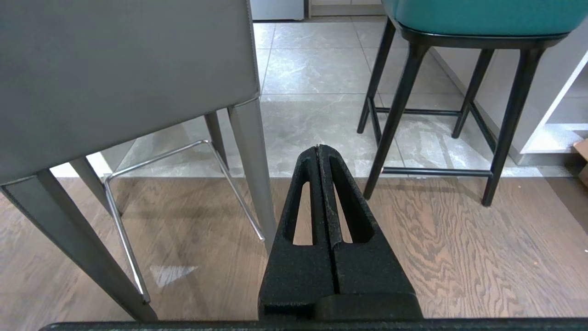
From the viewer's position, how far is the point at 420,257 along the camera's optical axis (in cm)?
83.3

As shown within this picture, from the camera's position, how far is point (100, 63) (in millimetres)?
338

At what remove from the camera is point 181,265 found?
0.838 m

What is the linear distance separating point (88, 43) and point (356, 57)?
5.484 feet

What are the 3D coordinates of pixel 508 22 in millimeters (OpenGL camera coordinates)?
(417, 283, -574)

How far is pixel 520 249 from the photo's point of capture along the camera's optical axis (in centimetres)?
84.3

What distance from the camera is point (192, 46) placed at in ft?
1.254

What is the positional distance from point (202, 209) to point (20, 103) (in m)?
0.688

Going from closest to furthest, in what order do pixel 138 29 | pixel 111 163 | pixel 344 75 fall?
pixel 138 29 < pixel 111 163 < pixel 344 75

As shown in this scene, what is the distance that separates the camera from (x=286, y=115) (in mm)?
1359

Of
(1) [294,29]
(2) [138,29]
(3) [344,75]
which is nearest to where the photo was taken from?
(2) [138,29]

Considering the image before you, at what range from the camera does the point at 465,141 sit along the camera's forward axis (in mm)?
1186

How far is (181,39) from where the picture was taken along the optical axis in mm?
370

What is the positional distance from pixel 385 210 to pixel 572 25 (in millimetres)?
614

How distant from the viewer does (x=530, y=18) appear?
0.565 m

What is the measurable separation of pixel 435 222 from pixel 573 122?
0.687 m

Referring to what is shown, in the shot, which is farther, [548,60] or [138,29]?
[548,60]

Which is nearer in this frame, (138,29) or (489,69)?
(138,29)

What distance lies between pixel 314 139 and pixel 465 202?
59.1 cm

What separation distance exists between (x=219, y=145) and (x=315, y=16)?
70.59 inches

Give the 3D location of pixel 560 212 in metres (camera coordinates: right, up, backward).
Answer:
(0.841, -0.141, -0.933)

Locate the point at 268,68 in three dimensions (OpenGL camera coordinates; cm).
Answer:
(-14.9, 56.5, -170.4)

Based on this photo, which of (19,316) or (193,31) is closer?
(193,31)
